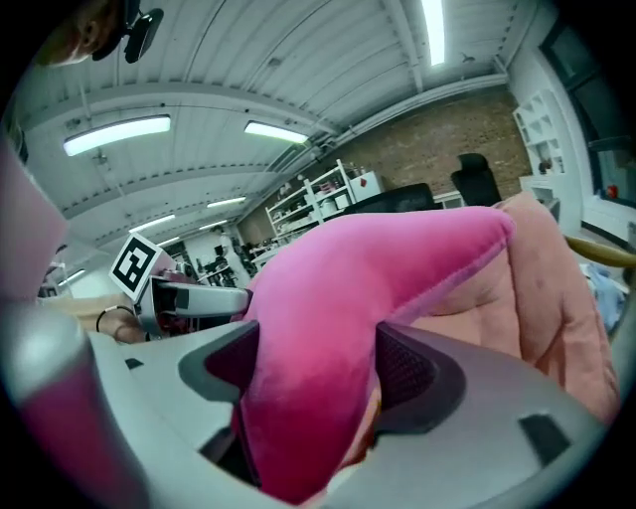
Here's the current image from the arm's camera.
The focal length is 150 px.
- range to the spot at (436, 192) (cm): 242.3
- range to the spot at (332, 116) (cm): 243.9
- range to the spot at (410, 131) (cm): 224.7
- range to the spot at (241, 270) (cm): 317.0
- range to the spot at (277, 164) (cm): 358.6
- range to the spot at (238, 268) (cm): 312.2
